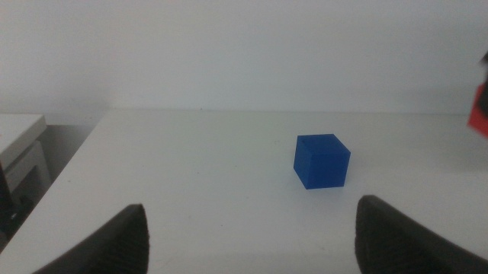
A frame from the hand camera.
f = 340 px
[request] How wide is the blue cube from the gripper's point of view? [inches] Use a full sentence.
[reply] Measured across, the blue cube comes to 2.8 inches.
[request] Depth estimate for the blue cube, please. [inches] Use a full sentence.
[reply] The picture puts the blue cube at a depth of 16.6 inches.
